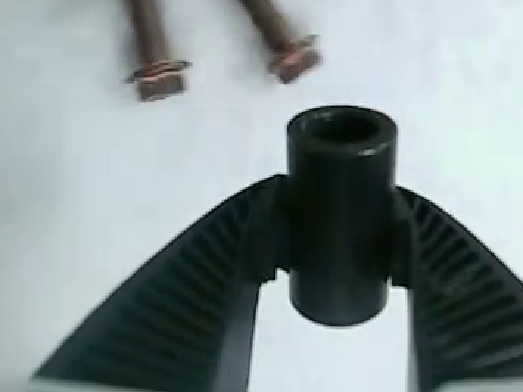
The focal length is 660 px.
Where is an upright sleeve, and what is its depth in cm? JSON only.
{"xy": [342, 159], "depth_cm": 12.2}
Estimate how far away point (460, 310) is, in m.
0.098
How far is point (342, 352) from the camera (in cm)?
23.5
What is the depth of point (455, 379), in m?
0.085
